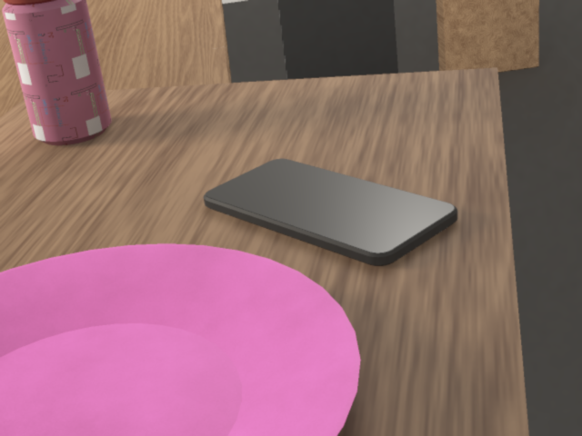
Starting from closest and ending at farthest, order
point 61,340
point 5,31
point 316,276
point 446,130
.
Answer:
1. point 61,340
2. point 316,276
3. point 446,130
4. point 5,31

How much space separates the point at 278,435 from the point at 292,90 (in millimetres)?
484

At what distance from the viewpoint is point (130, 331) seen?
18.54 inches

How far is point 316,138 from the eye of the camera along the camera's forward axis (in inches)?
27.51

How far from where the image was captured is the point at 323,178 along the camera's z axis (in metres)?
0.608

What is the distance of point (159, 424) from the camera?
0.399m

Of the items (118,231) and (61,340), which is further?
(118,231)

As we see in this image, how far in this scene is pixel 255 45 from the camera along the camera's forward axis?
4.135m

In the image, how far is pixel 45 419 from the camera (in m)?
0.412

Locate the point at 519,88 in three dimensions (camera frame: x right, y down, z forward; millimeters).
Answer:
(798, -452, 3223)

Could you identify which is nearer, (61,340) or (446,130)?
(61,340)

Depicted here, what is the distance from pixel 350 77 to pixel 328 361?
463 mm

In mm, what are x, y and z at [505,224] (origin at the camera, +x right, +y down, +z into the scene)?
(125, 4, 538)

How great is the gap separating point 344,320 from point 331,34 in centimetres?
181.4

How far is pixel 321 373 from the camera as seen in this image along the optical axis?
39.8 cm

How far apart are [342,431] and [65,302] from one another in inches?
7.17

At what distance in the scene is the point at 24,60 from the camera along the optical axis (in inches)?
28.26

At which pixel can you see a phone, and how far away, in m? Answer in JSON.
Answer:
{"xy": [333, 210], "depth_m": 0.563}
